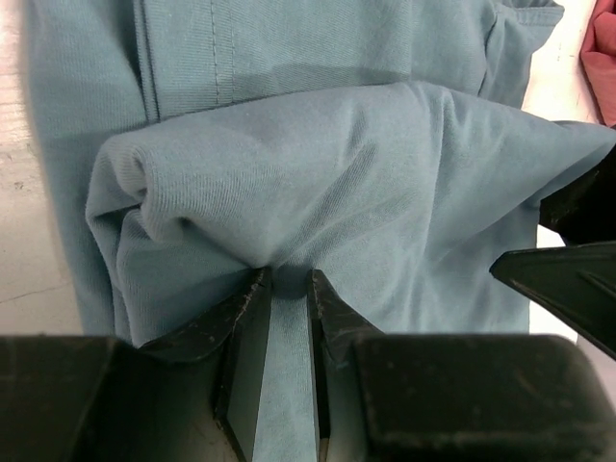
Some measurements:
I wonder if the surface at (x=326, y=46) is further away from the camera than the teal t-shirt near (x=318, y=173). yes
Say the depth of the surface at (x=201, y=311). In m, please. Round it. 0.12 m
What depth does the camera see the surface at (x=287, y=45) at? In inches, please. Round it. 5 in
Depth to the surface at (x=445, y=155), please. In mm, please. 162 mm
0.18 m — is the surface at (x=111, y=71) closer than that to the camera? yes
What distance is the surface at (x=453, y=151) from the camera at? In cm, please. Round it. 16 cm
